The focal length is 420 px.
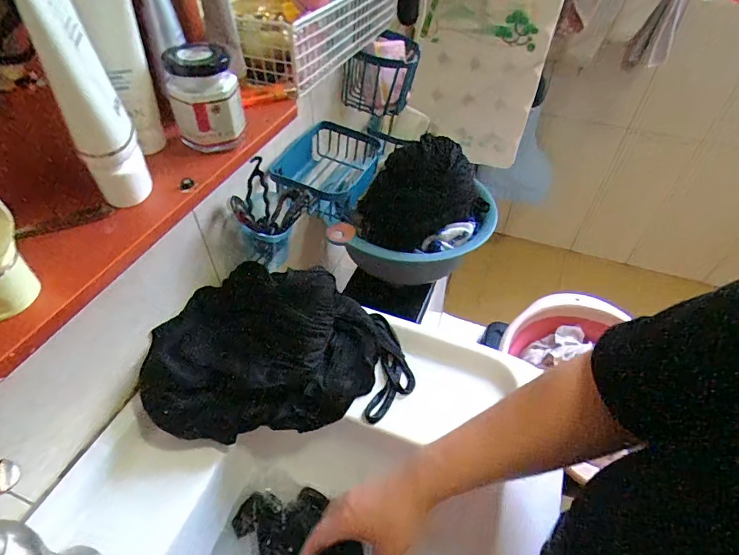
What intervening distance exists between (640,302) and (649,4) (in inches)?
51.94

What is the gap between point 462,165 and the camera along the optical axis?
2.457ft

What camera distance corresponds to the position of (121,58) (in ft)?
0.97

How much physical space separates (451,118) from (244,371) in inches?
39.58

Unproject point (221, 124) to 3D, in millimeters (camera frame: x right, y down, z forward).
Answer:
(-116, -120, 331)

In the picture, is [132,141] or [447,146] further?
[447,146]

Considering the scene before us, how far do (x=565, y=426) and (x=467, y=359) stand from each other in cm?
17.2

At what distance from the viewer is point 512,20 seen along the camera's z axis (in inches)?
32.44

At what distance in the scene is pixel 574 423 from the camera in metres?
0.37

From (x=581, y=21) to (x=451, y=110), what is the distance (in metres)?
0.37

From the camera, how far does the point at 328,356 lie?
518 millimetres

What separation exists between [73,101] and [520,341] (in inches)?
34.18

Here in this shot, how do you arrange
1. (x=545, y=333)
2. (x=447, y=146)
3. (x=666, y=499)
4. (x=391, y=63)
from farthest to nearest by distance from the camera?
(x=545, y=333), (x=447, y=146), (x=391, y=63), (x=666, y=499)

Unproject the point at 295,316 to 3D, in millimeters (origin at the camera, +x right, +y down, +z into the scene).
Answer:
(-92, 49, 526)

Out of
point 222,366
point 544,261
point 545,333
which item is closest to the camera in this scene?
point 222,366

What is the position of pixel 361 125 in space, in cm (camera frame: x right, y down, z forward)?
(-1.5, -29.7, 82.6)

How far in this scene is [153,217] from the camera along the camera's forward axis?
1.017ft

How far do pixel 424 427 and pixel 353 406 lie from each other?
0.10 m

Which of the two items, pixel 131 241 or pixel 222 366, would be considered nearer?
pixel 131 241

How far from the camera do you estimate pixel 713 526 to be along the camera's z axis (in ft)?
1.13

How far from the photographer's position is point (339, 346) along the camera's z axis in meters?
0.53

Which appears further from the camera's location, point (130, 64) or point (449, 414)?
point (449, 414)

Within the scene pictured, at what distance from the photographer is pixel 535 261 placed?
74.41 inches
